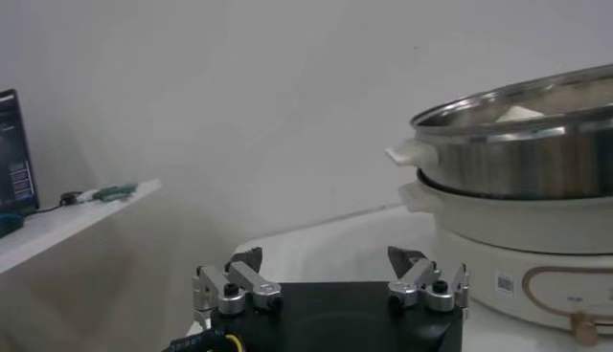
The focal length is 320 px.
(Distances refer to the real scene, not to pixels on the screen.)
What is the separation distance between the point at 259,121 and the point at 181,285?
19.77 inches

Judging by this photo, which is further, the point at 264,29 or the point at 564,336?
the point at 264,29

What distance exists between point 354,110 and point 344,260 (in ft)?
1.057

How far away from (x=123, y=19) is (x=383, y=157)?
2.104 ft

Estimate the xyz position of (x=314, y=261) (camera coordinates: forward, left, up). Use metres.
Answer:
(0.590, -0.015, -0.150)

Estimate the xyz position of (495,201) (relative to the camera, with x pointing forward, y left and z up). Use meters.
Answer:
(0.297, -0.179, -0.019)

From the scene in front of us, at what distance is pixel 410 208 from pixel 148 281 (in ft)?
2.551

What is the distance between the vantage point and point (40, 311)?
92.3cm

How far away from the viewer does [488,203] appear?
0.304m

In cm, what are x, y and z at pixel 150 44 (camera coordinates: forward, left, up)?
(68.4, 34.0, 29.8)

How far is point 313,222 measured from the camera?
2.520 ft

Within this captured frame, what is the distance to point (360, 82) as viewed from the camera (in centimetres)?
66.9

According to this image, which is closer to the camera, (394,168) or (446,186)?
(446,186)

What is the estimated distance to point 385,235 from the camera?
2.013ft

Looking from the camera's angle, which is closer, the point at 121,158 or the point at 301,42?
the point at 301,42

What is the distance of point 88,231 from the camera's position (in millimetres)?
834

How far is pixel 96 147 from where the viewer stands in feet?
2.508

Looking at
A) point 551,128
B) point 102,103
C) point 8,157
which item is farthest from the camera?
point 102,103

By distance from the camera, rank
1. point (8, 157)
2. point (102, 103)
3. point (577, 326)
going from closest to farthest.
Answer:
point (577, 326), point (8, 157), point (102, 103)

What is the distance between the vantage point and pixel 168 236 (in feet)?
2.682

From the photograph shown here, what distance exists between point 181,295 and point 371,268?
596 millimetres

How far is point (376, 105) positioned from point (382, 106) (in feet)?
0.041

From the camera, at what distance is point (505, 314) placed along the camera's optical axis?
34.5 cm
